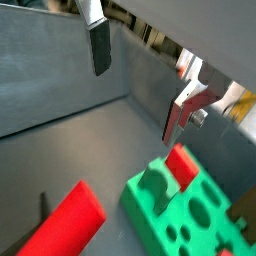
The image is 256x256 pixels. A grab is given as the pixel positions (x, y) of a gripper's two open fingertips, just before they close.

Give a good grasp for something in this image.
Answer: [[136, 172], [176, 204]]

